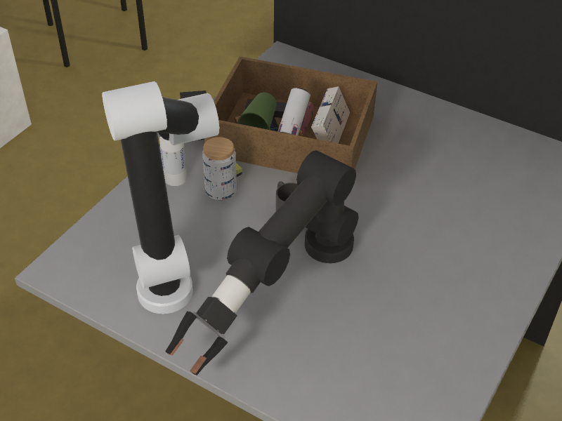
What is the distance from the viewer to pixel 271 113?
7.429 ft

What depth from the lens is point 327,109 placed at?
7.444 ft

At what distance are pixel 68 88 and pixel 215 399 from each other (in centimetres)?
181.4

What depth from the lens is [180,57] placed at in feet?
13.320

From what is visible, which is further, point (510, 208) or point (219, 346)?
point (510, 208)

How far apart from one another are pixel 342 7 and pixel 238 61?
13.81 inches

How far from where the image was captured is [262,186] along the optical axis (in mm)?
2195

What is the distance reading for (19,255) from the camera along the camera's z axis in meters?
3.148

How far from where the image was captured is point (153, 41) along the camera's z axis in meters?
4.159

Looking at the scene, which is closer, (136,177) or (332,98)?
(136,177)

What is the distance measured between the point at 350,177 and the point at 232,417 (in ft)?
3.760

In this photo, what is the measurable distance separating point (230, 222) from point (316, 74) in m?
0.533

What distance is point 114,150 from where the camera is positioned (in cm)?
357.4

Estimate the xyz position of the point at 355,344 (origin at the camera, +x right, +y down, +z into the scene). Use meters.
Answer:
(0.163, 0.293, 1.842)

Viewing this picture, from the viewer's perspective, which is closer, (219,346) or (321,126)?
(219,346)

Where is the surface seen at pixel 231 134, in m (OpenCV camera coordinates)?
(-0.129, -0.199, 2.205)

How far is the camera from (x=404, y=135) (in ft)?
7.706
